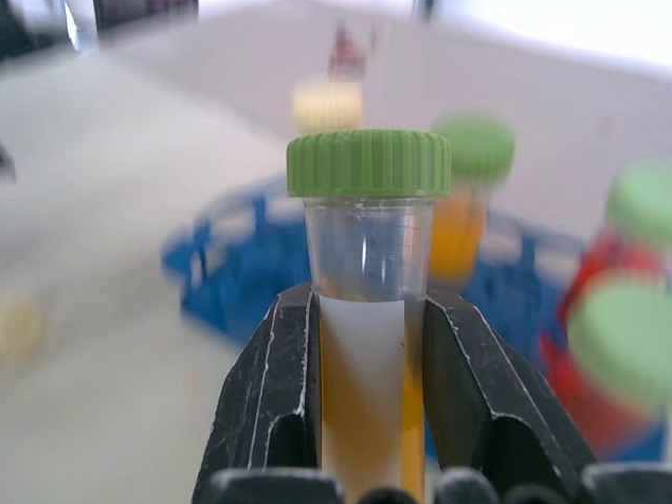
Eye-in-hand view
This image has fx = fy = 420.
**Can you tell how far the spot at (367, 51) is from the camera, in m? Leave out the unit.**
0.542

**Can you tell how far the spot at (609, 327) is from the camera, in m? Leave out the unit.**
0.114

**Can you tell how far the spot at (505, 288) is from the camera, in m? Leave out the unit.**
0.223

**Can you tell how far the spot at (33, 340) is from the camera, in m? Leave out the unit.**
0.235

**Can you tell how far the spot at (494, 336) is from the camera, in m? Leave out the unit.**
0.072

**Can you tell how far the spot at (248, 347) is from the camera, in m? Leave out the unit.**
0.069

